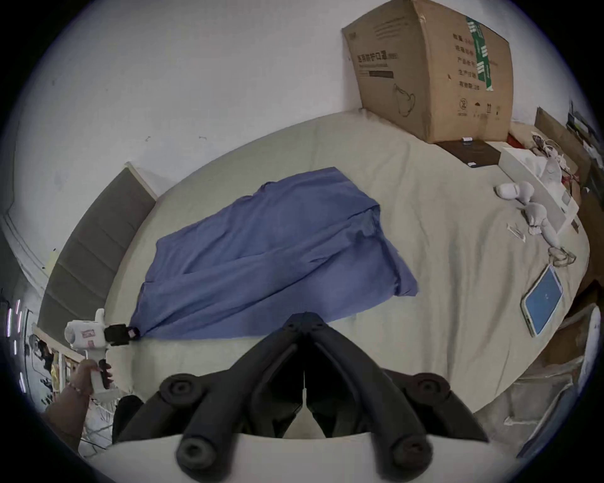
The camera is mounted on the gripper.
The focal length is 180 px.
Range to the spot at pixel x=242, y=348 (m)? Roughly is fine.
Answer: 0.23
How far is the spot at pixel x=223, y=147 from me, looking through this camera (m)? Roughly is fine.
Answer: 0.91
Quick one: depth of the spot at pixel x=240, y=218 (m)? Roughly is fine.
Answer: 0.40
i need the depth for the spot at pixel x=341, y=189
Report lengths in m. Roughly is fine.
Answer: 0.35
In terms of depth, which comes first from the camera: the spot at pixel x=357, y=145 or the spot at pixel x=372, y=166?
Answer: spot at pixel x=372, y=166
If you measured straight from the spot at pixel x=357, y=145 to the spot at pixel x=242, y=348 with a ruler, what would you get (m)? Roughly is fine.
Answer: 0.59
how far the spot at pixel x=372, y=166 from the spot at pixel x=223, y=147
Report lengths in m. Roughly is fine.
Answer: 0.90
